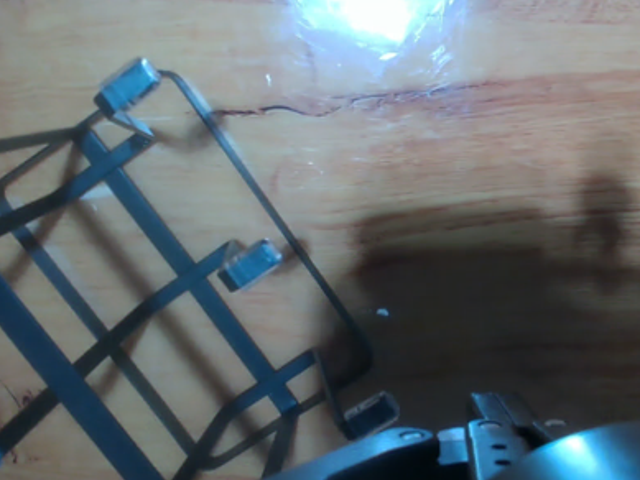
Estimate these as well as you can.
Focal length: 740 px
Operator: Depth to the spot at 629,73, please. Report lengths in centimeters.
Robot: About 38.9 cm from the camera.
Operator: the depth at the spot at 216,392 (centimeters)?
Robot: Around 44.2 cm.
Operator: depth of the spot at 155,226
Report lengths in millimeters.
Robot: Estimated at 424 mm.
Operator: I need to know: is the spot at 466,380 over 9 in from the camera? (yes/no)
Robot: yes
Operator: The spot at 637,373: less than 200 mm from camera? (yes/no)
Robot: no
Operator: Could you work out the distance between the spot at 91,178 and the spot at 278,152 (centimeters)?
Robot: Around 10.4 cm, point to point.
